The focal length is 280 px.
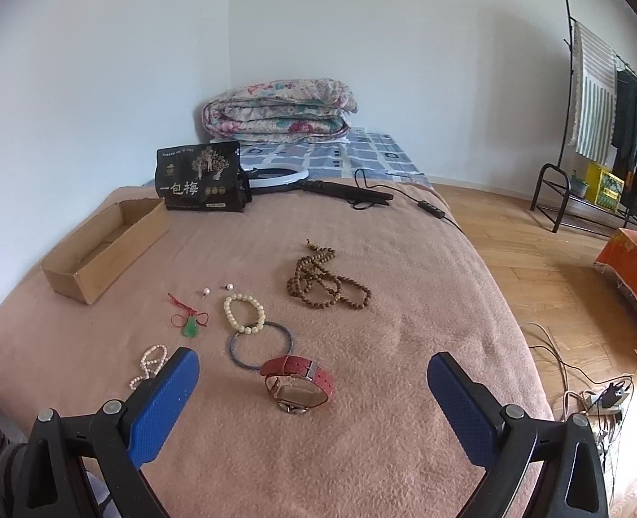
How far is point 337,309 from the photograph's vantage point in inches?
13.16

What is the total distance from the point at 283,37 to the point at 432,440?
6.288 feet

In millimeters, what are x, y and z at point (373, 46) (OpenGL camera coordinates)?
(345, 1296, -1300)

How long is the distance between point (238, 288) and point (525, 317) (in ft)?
3.01

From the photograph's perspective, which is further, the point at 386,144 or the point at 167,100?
the point at 386,144

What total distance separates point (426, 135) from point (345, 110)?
2.431 ft

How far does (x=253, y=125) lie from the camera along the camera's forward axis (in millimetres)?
1194

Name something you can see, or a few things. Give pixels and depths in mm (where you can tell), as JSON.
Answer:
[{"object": "pink blanket", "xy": [354, 429], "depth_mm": 209}, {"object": "dark bangle", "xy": [262, 346]}, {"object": "brown bead necklace", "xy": [327, 282]}, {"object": "clothes rack", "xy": [605, 136]}, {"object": "small pearl strand", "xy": [150, 366]}, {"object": "folded quilt", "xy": [277, 109], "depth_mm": 1162}]

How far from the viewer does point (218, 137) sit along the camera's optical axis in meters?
1.22

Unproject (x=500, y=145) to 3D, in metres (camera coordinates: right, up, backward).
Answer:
(1.283, 0.808, -1.515)

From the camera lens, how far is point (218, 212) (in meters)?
0.57

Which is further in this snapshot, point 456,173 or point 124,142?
point 456,173

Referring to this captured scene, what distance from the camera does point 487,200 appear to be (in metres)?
1.58

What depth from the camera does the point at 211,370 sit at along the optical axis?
258 millimetres

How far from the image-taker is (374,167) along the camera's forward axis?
91.3 centimetres

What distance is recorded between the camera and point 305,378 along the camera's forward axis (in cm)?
20.4

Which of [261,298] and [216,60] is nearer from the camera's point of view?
[261,298]

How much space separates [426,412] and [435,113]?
179.6cm
